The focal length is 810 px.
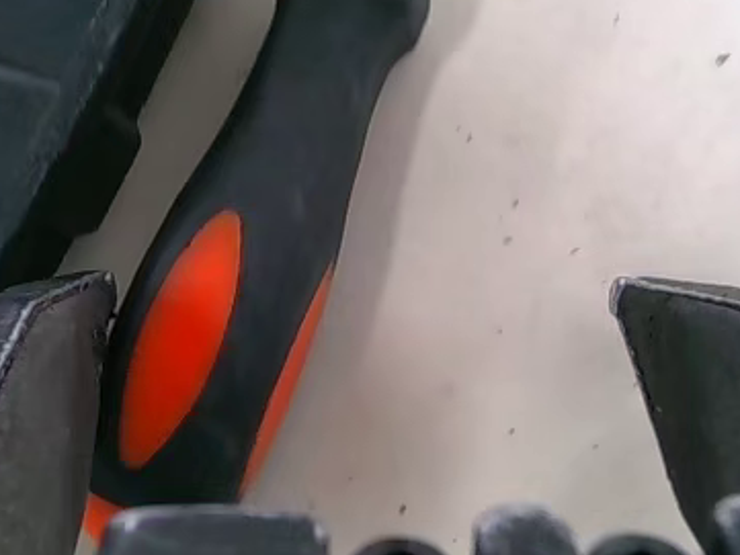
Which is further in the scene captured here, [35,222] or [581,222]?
[581,222]

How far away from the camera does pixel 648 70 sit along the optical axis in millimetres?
121

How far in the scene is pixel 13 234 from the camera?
0.091m

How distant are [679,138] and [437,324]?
0.144ft

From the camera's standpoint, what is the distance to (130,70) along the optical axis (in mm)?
101

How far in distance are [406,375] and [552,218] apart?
31 mm

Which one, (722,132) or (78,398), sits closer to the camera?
(78,398)

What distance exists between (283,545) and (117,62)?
6.7 centimetres

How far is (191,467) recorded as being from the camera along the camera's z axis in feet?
0.331

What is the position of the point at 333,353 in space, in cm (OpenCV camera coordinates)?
(-0.5, 1.1, 11.8)

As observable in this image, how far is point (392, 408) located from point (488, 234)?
0.095 ft

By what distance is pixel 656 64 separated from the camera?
121 mm

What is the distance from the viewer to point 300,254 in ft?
0.340

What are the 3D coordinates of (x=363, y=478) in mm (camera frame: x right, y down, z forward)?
(-1, 28, 115)

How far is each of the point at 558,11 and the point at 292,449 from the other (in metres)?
0.076

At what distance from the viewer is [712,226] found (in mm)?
117

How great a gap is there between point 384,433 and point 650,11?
74 millimetres

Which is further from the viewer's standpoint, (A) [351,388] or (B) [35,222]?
(A) [351,388]

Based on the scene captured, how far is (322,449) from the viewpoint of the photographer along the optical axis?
0.380ft

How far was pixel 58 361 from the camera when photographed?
3.32 inches

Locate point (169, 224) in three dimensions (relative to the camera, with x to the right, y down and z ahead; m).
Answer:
(-0.026, -0.007, 0.105)
